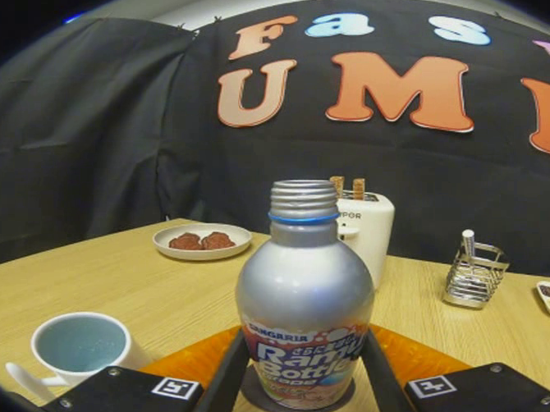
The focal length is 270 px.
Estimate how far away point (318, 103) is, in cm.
56.8
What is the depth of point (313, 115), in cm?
58.3
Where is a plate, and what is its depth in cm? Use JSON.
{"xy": [237, 234], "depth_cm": 55.5}
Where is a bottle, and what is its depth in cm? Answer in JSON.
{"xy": [307, 286], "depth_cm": 10.0}
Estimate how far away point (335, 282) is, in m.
0.10
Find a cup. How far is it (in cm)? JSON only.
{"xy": [84, 343], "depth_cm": 13.2}
